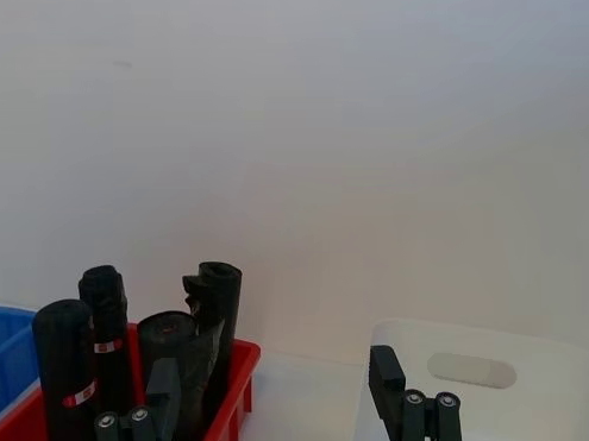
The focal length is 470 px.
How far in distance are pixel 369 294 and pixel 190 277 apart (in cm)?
22.4

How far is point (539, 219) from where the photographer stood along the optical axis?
0.494 metres

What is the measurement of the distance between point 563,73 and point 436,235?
19.5 centimetres

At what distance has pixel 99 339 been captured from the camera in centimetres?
43.5

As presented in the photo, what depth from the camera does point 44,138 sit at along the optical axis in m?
0.590

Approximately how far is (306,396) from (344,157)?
10.72 inches

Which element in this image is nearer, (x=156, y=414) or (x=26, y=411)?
(x=156, y=414)

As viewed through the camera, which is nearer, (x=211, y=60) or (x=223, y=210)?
(x=211, y=60)

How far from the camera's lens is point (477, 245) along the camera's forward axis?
0.516 m

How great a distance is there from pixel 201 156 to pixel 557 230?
1.287ft

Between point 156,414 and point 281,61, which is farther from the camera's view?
point 281,61

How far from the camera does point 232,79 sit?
1.696 ft

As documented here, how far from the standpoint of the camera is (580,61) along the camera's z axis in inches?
17.43

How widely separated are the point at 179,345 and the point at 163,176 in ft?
0.959

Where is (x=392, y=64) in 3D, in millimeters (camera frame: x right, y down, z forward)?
(97, -157, 478)

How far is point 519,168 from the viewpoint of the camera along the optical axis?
482mm

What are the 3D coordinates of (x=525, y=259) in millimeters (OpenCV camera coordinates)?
(243, 41, 509)

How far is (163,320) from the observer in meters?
0.355

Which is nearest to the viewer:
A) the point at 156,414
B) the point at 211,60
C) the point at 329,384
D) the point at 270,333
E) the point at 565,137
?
the point at 156,414

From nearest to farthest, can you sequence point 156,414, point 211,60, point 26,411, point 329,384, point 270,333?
point 156,414 → point 26,411 → point 211,60 → point 329,384 → point 270,333

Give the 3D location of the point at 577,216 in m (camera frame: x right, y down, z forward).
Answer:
(0.282, -0.004, 0.485)

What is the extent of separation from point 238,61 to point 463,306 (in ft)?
1.219

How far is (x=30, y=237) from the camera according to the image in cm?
64.4
